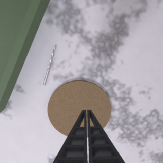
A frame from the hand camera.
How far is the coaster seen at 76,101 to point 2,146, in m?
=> The distance is about 0.137 m.
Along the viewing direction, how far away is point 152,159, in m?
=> I'd estimate 0.225 m.
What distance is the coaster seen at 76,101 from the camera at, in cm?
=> It's about 19.1 cm away.
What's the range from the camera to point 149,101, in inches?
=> It's 7.7 in away.
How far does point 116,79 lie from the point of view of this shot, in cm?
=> Approximately 18.7 cm.
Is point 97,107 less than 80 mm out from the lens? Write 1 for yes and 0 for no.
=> 0
